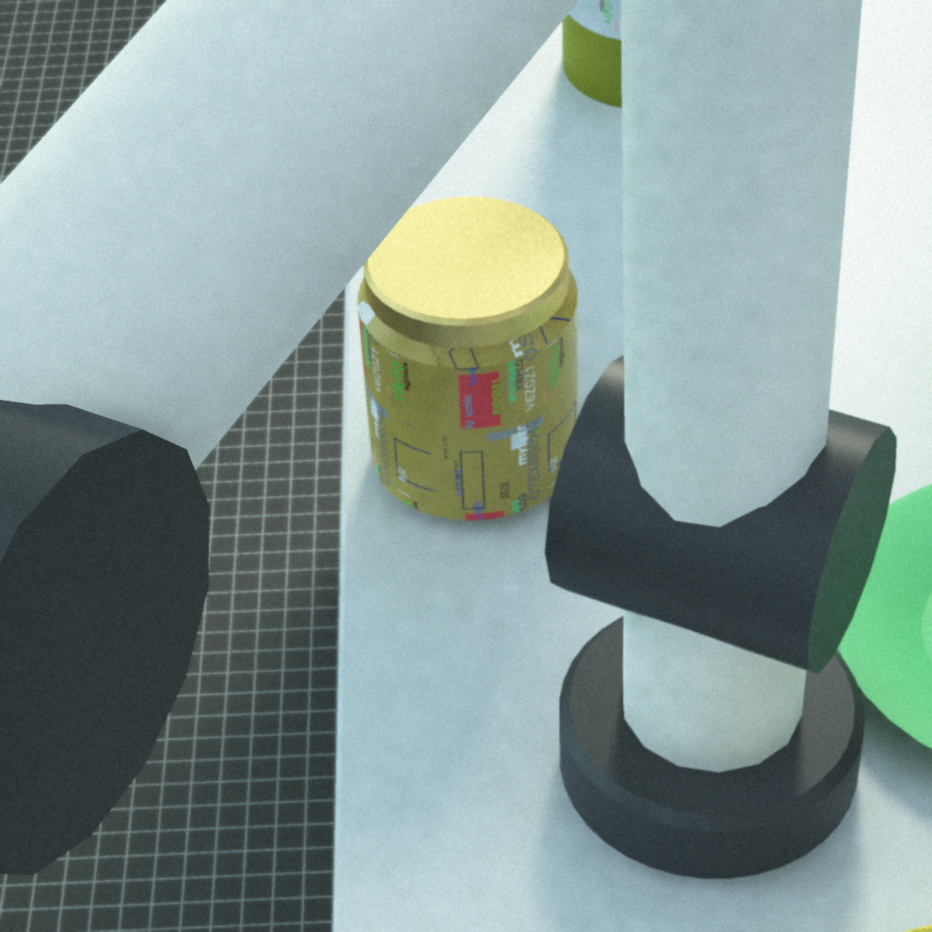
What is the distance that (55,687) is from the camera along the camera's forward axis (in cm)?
39.3

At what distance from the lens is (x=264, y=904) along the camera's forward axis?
65.75 inches

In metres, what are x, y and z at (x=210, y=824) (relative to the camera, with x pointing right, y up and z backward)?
(-0.195, -0.273, -1.725)

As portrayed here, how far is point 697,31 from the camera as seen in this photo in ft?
1.871

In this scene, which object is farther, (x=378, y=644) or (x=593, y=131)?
(x=593, y=131)

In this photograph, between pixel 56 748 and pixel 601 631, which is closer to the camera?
pixel 56 748

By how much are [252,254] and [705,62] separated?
0.651 ft

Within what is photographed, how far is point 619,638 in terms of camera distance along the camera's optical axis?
82.8 cm

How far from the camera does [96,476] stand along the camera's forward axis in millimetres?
385

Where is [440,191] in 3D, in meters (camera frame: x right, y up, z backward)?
(-0.012, 0.132, -1.087)

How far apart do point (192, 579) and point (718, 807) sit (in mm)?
380

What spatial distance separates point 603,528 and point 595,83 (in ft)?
1.537

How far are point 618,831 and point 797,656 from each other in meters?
0.117

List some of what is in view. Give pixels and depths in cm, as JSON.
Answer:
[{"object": "jar", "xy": [470, 357], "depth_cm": 86.0}]

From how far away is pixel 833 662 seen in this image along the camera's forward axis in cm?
81.6

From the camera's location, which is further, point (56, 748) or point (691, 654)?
point (691, 654)

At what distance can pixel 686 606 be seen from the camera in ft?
2.344

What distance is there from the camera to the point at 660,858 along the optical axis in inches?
30.94
